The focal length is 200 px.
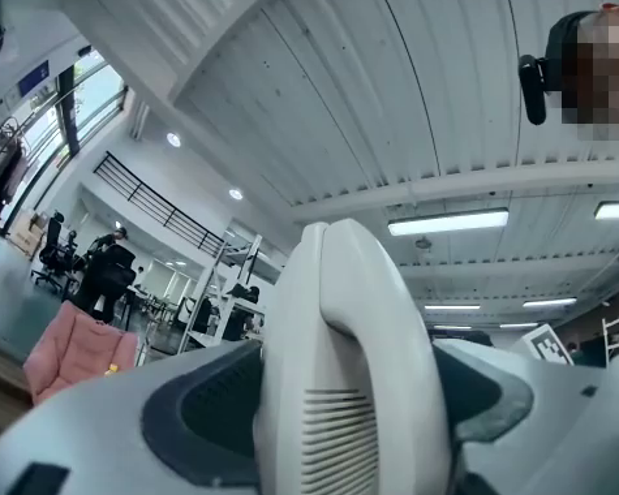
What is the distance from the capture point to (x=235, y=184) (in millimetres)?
2304

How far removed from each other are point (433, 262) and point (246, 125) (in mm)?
3349

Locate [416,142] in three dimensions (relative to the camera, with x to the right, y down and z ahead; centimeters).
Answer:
(88.0, -90.3, 138.6)

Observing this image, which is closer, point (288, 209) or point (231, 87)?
point (231, 87)

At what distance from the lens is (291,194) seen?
8.517 ft

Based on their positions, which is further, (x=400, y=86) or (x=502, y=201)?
(x=502, y=201)

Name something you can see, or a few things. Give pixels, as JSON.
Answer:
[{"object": "handset", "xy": [345, 410]}]

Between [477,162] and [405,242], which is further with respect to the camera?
[405,242]

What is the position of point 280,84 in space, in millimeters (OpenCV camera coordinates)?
(-281, -1319, 1337)

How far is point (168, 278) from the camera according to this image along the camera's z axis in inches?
266.74

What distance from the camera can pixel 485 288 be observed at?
3134 millimetres

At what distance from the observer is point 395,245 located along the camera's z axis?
288.5 cm

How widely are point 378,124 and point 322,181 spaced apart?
0.951m

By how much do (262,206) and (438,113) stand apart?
218.8 centimetres

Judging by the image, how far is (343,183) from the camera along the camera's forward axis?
2.117m

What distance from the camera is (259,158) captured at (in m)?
2.177

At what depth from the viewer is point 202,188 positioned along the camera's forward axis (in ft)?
23.334

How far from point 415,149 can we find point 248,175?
5.990 ft
